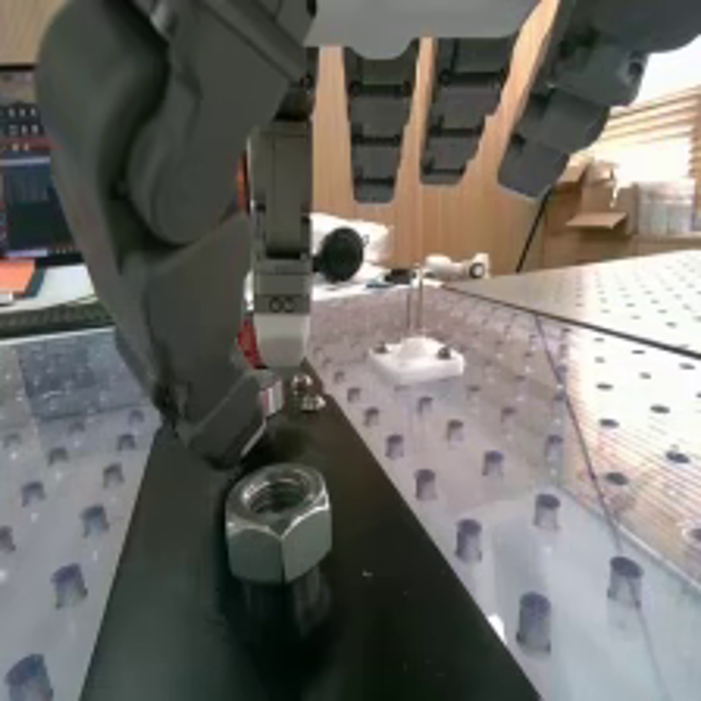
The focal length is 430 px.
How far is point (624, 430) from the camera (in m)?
0.150
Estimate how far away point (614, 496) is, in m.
0.118
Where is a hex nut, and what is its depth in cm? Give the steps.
Position in the image: (283, 549)
Edges: (226, 524), (330, 524)
Apparent span = 330 - 226 = 104 px
Physical span: about 1.8 cm
Depth = focal length * physical span / apparent span = 430 * 1.8 / 104 = 7.4 cm
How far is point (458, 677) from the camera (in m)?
0.066
